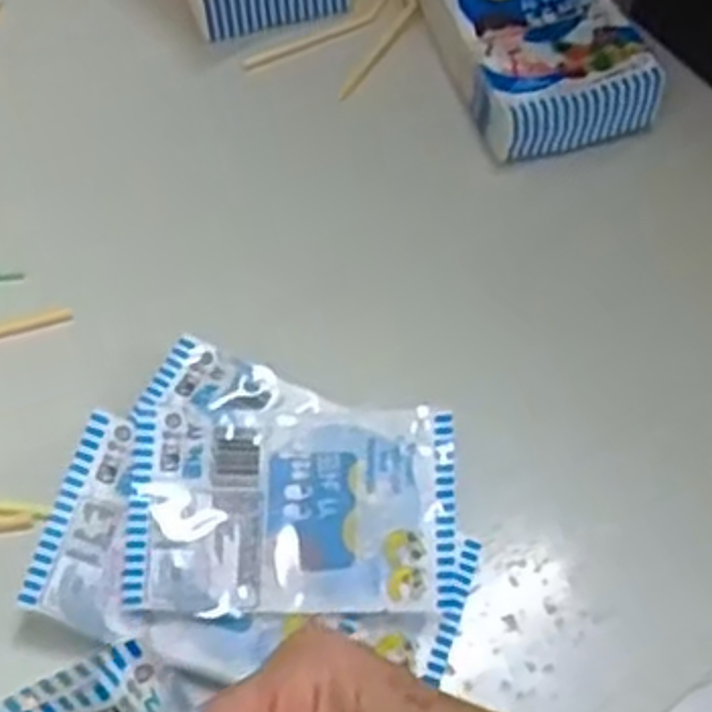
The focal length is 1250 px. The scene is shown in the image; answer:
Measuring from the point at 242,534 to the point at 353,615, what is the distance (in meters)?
0.044

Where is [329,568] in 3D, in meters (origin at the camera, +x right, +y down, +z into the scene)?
(-0.008, 0.067, 0.395)

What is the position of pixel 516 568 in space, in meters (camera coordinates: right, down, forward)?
(0.053, 0.071, 0.418)

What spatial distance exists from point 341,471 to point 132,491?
0.223ft

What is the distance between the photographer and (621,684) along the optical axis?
1.314 ft

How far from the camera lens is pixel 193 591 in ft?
1.289

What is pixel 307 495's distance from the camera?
0.406m

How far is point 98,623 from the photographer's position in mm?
392

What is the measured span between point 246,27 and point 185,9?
35 millimetres

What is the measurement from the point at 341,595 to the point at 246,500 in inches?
1.74

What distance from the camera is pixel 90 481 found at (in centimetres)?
40.6

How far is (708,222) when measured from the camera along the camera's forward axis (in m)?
0.513

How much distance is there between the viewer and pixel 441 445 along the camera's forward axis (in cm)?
41.0

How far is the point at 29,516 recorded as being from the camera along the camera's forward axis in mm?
422

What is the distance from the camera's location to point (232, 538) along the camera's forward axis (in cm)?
40.1

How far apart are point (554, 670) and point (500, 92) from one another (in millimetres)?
229

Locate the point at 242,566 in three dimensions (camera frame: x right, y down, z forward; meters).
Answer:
(-0.036, 0.067, 0.398)
